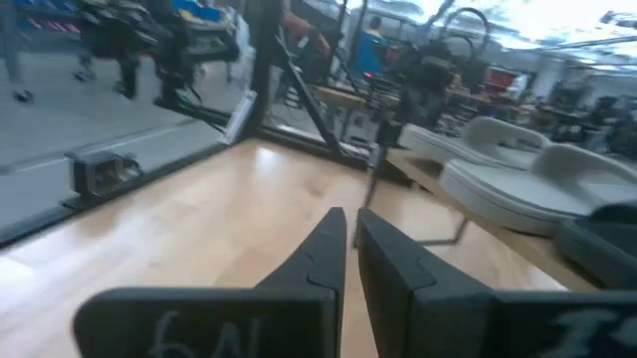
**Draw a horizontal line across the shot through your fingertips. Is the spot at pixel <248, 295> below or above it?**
below

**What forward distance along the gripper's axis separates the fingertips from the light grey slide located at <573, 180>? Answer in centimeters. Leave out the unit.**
19.3

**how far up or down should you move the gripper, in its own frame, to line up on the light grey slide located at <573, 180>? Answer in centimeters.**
down by 5.5

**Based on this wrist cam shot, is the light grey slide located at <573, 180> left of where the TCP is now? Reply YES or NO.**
NO

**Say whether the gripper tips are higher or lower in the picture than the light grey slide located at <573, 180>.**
lower

